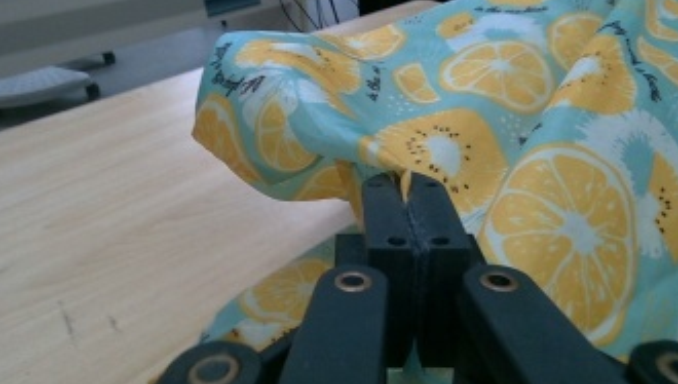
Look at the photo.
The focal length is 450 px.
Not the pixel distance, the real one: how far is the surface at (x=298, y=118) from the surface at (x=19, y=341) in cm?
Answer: 23.0cm
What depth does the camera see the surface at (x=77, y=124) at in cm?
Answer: 45.6cm
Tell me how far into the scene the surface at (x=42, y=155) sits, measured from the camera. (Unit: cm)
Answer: 41.3cm
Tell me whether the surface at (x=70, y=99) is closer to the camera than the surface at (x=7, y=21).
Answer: nope
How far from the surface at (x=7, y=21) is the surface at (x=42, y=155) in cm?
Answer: 103.4cm
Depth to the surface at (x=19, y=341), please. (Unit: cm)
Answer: 26.0cm
